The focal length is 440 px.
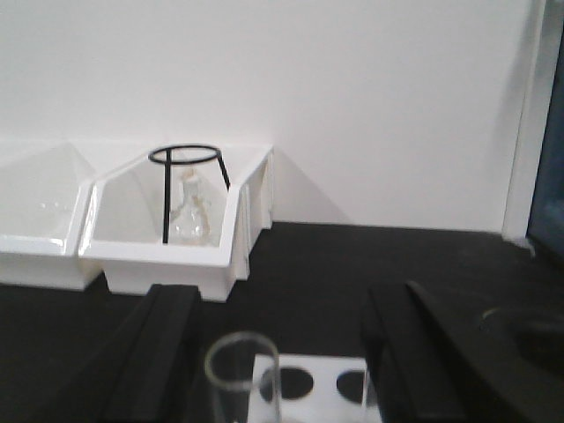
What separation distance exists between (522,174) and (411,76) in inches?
7.36

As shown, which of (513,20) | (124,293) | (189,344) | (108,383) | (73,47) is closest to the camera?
(108,383)

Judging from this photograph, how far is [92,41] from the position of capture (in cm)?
59.3

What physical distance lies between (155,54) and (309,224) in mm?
313

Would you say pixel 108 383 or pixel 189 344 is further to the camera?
pixel 189 344

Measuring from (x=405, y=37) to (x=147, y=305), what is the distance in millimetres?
519

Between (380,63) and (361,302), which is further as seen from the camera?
(380,63)

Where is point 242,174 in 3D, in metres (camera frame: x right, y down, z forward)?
(-0.042, -0.024, 0.468)

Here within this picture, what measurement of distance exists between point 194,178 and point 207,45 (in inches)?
7.50

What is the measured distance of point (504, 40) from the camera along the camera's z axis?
1.704 feet

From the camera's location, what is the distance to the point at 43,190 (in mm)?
581

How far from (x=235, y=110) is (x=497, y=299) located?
38.7cm

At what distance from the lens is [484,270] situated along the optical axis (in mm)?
494

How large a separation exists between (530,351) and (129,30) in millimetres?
580

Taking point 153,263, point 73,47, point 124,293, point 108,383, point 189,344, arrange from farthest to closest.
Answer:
point 73,47
point 124,293
point 153,263
point 189,344
point 108,383

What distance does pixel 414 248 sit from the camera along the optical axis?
54.7cm

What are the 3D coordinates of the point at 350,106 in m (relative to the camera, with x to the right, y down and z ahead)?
(0.089, -0.119, 0.570)

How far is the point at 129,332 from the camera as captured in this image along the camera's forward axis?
0.090 metres

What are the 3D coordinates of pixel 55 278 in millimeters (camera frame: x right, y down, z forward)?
(-239, 85, 466)

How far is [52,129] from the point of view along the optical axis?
0.647 metres

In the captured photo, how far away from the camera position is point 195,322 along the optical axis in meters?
0.102

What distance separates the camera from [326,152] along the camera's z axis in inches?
23.45
